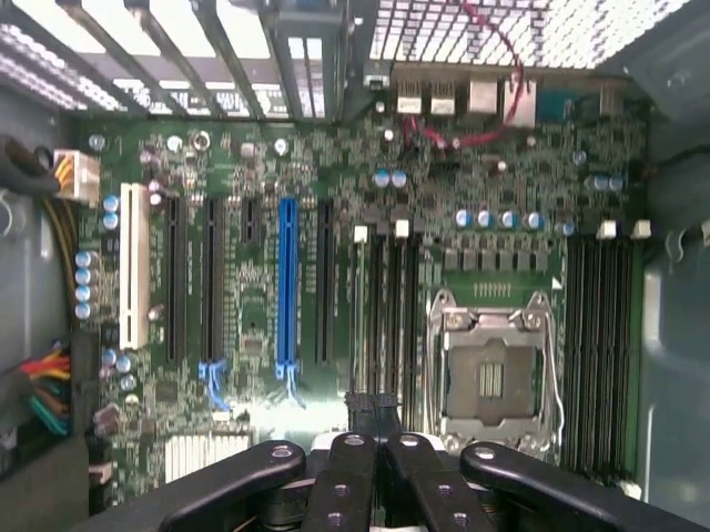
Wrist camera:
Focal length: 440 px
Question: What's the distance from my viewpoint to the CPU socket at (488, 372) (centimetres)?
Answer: Approximately 24.8 cm.

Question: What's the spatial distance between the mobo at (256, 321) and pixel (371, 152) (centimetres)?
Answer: Approximately 11.5 cm.

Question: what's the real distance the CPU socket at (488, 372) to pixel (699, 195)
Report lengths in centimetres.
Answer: Approximately 14.1 cm.

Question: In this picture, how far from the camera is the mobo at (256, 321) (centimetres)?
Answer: Approximately 24.4 cm.

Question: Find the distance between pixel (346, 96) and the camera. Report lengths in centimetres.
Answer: Approximately 23.8 cm.

